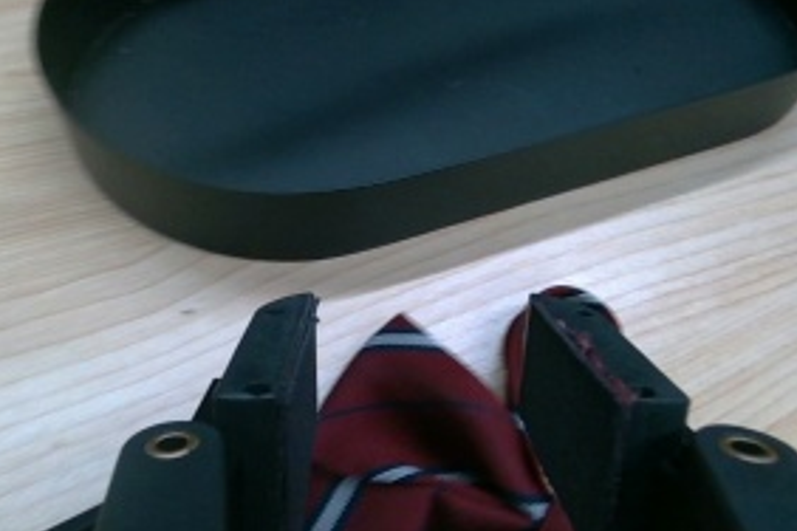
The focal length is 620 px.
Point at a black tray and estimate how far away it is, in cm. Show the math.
Location: (323, 111)
Opposite edges: (66, 115), (781, 115)
Span in the image = 781 - 66 = 715 px
True span ≈ 24.8 cm
Distance from the camera = focal length * true span / span in the image = 620 * 24.8 / 715 = 21.5 cm
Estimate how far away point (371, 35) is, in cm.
23.7
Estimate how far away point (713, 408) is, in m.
0.165
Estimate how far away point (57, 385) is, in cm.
15.8
